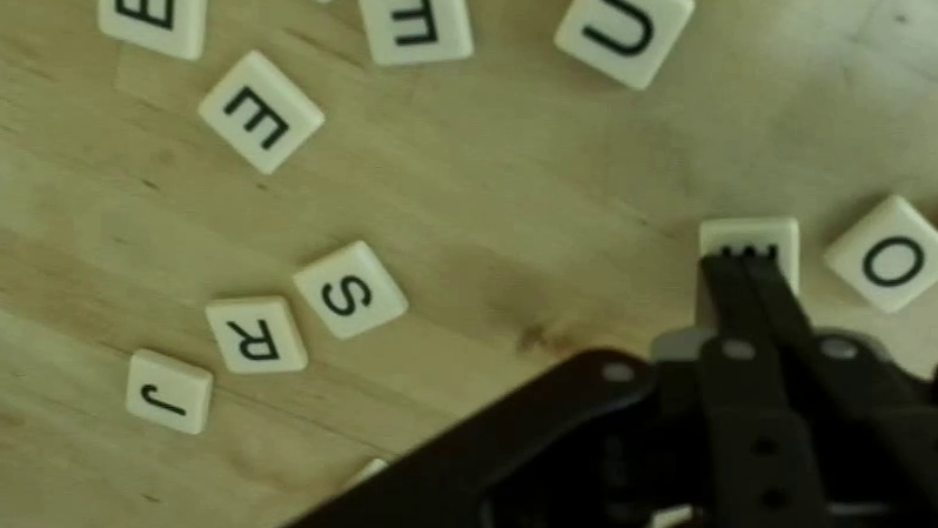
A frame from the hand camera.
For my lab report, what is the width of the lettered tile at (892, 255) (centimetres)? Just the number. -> 1.9
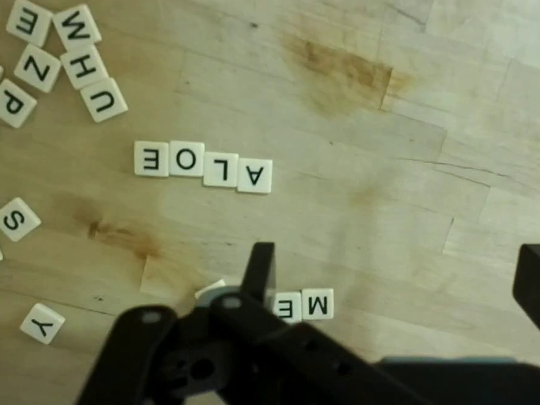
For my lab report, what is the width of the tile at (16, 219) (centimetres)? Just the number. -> 2.0
